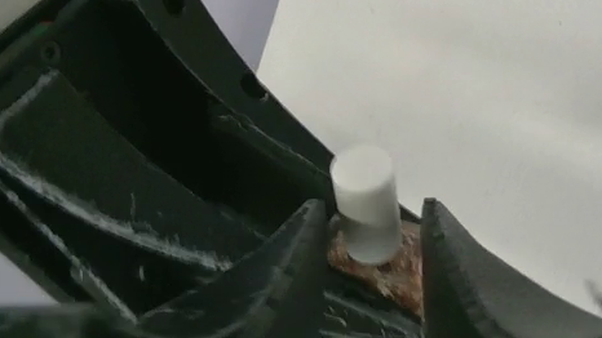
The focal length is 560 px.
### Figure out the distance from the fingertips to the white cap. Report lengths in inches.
0.7 inches in a straight line.

